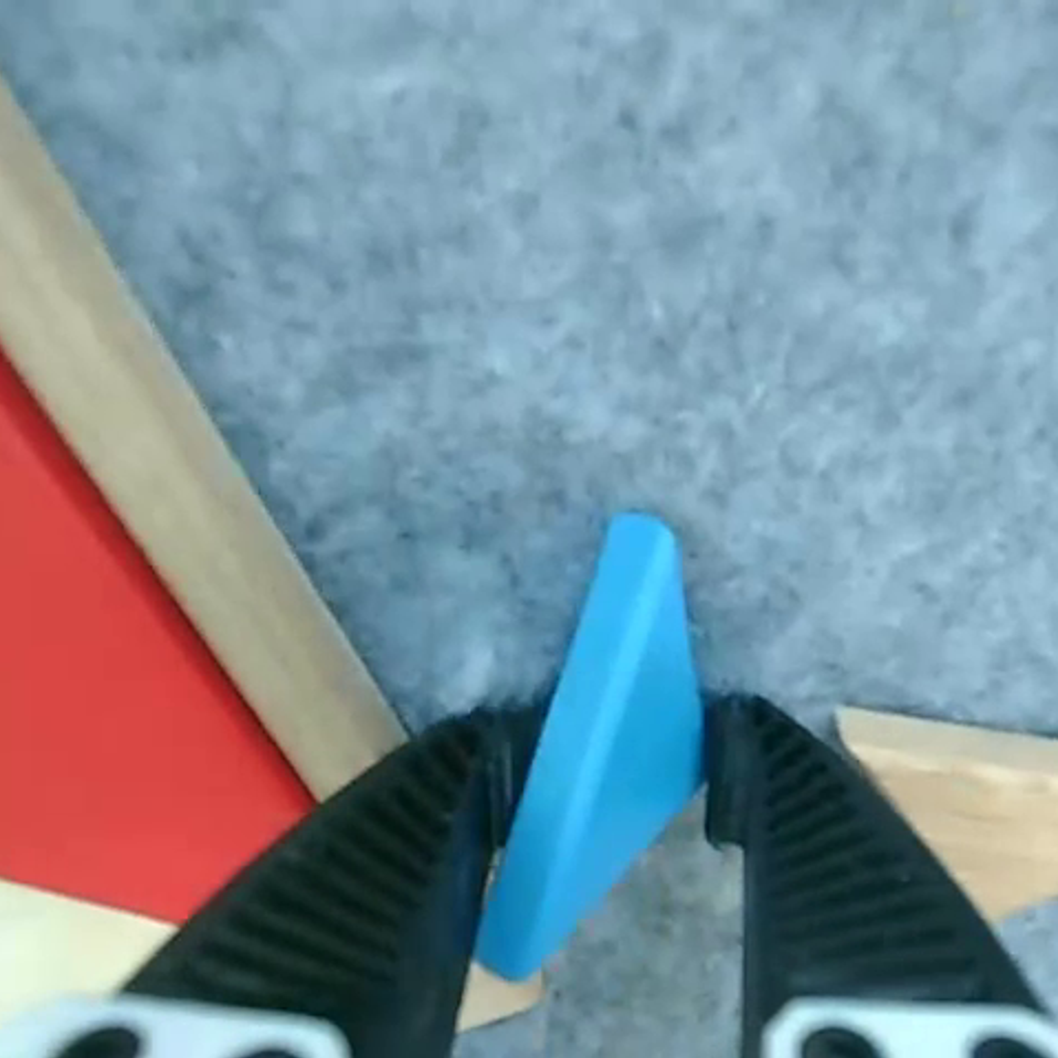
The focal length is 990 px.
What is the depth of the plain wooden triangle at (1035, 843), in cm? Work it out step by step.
True span ≈ 2.1 cm
Edge pixels: (1025, 909), (1051, 739)
Apparent span = √((1051 − 1025)² + (909 − 739)²) = 172 px
Depth = focal length × true span ÷ apparent span = 990 × 2.1 ÷ 172 = 12.1 cm
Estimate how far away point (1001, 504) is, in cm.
10.4
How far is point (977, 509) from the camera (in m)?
0.104
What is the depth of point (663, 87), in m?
0.091
